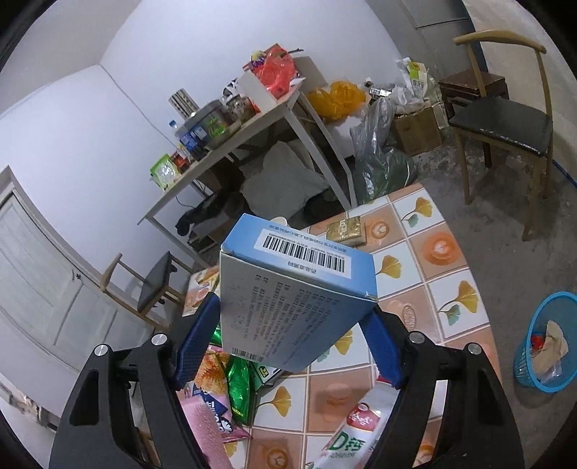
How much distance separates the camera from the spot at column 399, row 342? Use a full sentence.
The z-distance from the camera to the spot at column 399, row 342 is 7 centimetres.
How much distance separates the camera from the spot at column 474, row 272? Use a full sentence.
The z-distance from the camera to the spot at column 474, row 272 is 59 centimetres.
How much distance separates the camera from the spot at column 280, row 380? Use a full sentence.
The z-distance from the camera to the spot at column 280, row 380 is 31 centimetres.
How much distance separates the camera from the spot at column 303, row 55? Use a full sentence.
The z-distance from the camera to the spot at column 303, row 55 is 146 centimetres.
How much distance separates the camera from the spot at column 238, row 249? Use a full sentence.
The z-distance from the camera to the spot at column 238, row 249 is 9 centimetres.
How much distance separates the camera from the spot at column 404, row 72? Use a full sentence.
The z-distance from the camera to the spot at column 404, row 72 is 128 centimetres.
